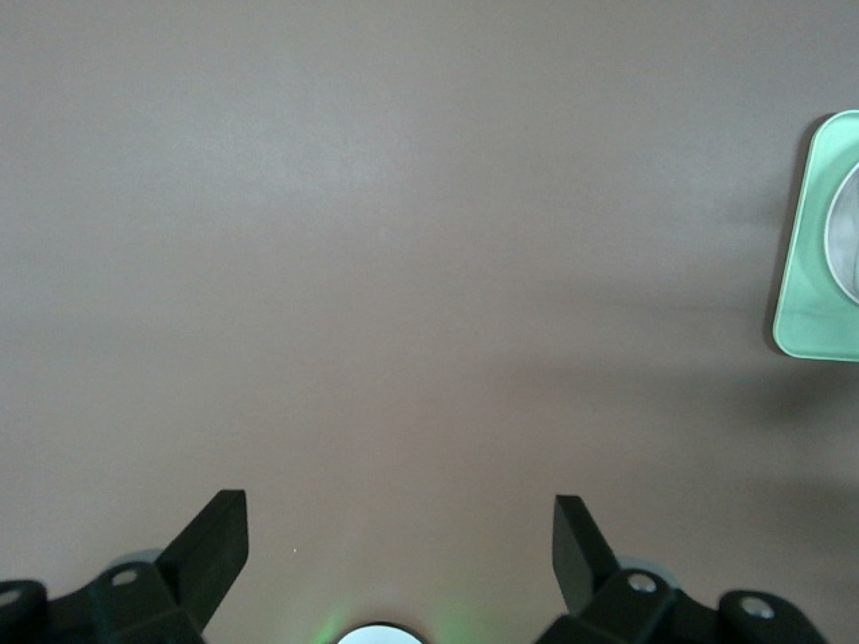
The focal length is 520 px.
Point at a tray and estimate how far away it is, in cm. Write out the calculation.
Location: (819, 270)
Edge pixels: (814, 132), (814, 358)
Apparent size = 358 − 132 = 226 px
Physical size ≈ 24.9 cm
Depth = focal length × physical size / apparent size = 520 × 24.9 / 226 = 57.3 cm
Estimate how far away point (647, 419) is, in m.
0.622
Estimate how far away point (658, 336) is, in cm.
60.2
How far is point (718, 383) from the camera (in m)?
0.609
